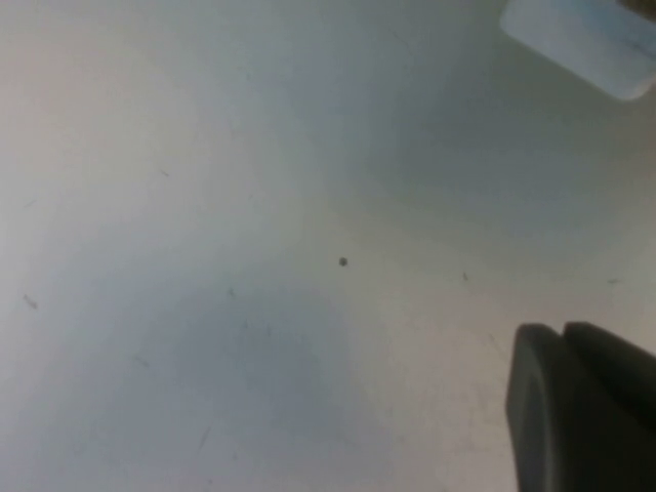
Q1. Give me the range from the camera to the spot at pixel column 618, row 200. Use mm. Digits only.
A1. 242

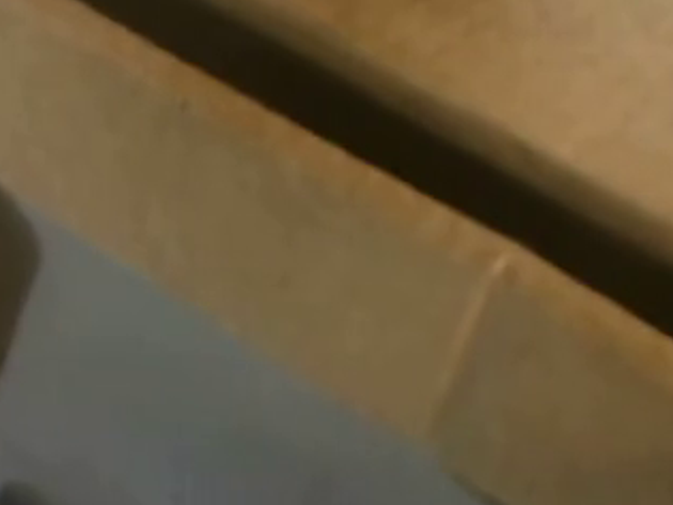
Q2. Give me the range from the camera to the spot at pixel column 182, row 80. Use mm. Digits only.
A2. 158

